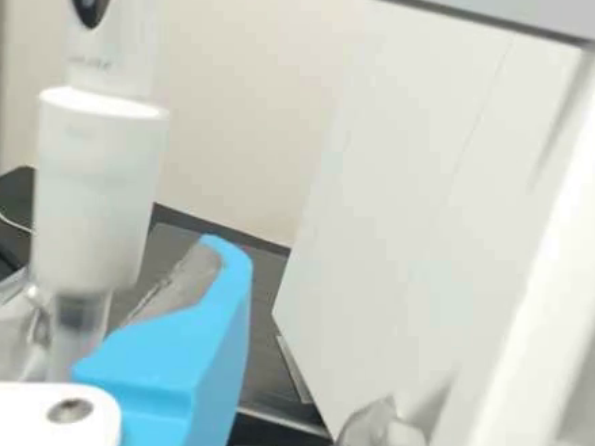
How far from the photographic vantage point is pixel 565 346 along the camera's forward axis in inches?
6.78

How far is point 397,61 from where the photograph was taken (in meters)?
0.39

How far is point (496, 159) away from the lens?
301 millimetres

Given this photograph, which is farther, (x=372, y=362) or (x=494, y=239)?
(x=372, y=362)

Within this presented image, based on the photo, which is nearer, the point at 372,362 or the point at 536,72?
the point at 536,72

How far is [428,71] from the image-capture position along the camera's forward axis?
360 mm

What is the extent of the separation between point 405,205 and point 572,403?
0.15 meters

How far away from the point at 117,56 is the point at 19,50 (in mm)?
1107

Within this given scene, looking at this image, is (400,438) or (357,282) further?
(357,282)

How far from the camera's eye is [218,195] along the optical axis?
3.591 ft

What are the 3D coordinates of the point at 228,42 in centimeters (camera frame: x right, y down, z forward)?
(-11.8, -30.8, 98.8)

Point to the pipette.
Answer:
(100, 175)

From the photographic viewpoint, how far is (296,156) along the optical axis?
1035 millimetres

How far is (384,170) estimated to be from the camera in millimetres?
395

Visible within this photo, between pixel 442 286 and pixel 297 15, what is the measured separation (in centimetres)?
72.5

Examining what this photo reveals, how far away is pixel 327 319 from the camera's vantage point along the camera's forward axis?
448 millimetres

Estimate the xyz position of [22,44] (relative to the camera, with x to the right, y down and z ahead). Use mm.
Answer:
(-526, -343, 1095)

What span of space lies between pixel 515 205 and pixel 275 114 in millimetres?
763
